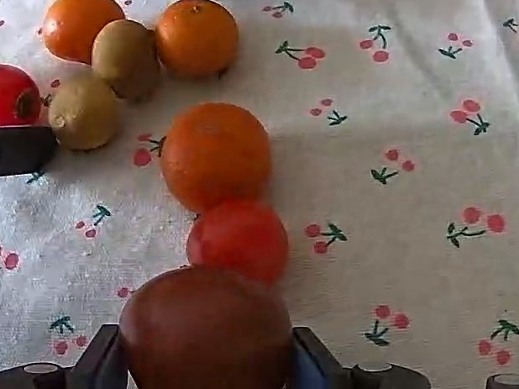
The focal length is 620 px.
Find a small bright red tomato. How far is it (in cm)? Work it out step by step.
Location: (242, 236)
Opposite edges: (194, 224), (287, 249)
Span in the image = sqrt((287 - 194)^2 + (249 - 224)^2) = 96 px
True span ≈ 2.7 cm
Distance = focal length * true span / span in the image = 620 * 2.7 / 96 = 17.4 cm
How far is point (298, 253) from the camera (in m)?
0.187
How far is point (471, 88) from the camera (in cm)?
20.5
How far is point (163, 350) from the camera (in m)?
0.122
